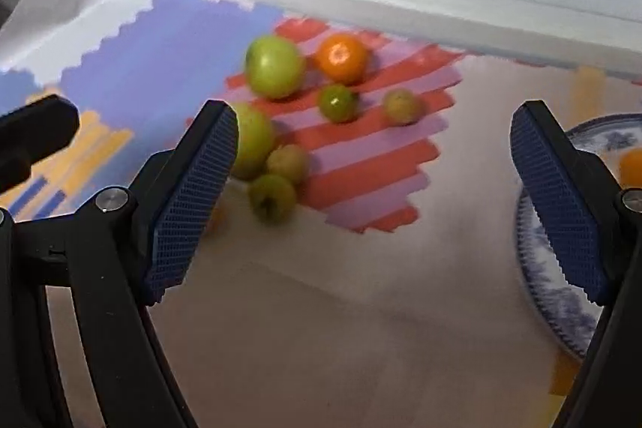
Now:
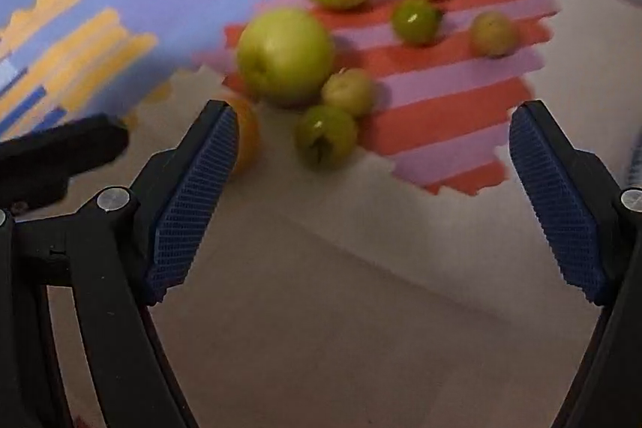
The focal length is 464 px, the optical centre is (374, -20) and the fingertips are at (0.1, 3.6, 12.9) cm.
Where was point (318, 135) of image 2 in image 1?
[265, 196]
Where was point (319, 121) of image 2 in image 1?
[266, 185]
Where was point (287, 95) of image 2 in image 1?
[241, 167]
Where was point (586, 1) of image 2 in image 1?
[484, 68]
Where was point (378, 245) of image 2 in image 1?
[320, 274]
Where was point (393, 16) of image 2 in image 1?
[318, 101]
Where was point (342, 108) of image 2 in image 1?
[283, 175]
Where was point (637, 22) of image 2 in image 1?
[531, 79]
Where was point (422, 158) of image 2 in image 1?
[350, 208]
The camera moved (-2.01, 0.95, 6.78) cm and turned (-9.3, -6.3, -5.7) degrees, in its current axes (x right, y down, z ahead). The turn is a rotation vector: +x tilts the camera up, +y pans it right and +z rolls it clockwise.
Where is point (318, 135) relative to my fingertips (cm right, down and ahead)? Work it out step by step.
Same point in image 1: (265, 196)
Lens distortion: too large to triangulate
Depth by eye ~ 19.2 cm
Right of the camera ~ -2.4 cm
Down from the camera ~ 6.7 cm
Offset = (right, down, depth) - fingertips = (-2.4, 6.7, 19.2) - (0.1, 3.6, 12.9) = (-2.5, 3.1, 6.3) cm
Is that point where the fingertips would close? no
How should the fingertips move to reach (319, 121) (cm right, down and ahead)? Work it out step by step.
Same point in image 1: (266, 185)
Lens distortion: too large to triangulate
Depth by eye ~ 19.6 cm
Right of the camera ~ -2.4 cm
Down from the camera ~ 6.2 cm
Offset = (right, down, depth) - fingertips = (-2.4, 6.2, 19.6) - (0.1, 3.6, 12.9) = (-2.5, 2.6, 6.7) cm
Is that point where the fingertips would close? no
